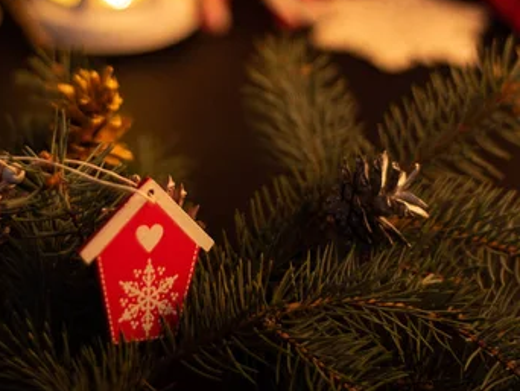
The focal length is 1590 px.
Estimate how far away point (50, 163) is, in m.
0.486
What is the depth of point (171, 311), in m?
0.495
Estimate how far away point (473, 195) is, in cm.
51.3
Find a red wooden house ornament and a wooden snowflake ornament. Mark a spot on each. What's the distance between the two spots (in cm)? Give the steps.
Red wooden house ornament: at (146, 262), depth ≈ 48.7 cm
Wooden snowflake ornament: at (400, 25), depth ≈ 73.6 cm
Offset in the image plane ≈ 13.2 cm
Depth offset = 73.6 - 48.7 = 24.9 cm
Distance = sqrt(offset in the image plane^2 + depth offset^2) = sqrt(13.2^2 + 24.9^2) = 28.2 cm
